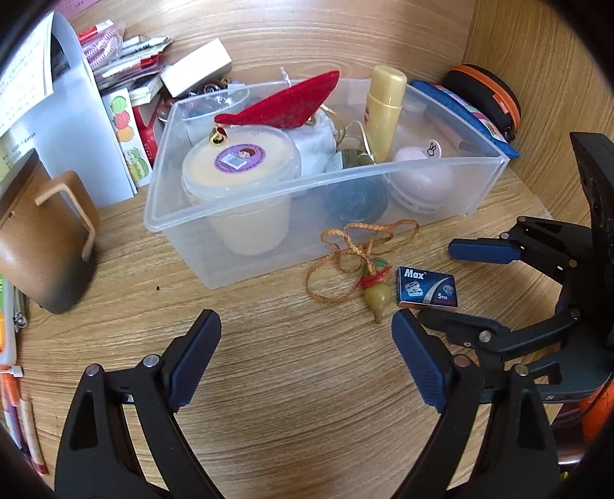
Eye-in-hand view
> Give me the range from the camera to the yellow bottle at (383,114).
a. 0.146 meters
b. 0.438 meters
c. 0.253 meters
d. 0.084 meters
a. 0.146 meters
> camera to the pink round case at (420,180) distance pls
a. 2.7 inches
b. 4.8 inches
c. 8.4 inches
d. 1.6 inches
b. 4.8 inches
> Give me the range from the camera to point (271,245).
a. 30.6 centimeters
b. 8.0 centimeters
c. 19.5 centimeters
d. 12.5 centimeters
d. 12.5 centimeters
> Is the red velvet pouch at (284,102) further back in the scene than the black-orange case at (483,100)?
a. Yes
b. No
b. No
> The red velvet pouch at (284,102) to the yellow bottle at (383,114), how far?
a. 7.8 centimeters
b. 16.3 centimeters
a. 7.8 centimeters
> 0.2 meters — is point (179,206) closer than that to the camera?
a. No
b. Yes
b. Yes
